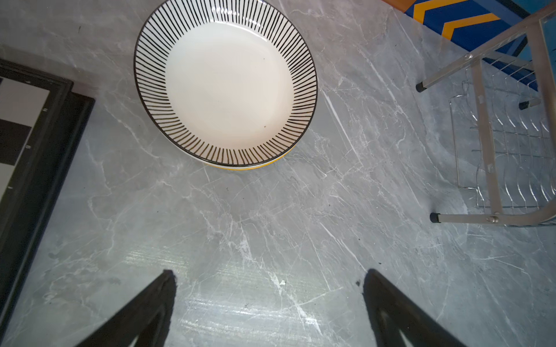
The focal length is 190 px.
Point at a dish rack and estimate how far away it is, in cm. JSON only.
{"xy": [502, 112], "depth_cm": 43.5}
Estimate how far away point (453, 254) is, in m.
0.340
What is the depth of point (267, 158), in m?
0.218
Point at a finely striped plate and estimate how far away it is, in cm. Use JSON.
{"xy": [226, 73], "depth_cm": 26.8}
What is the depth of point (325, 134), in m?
0.306
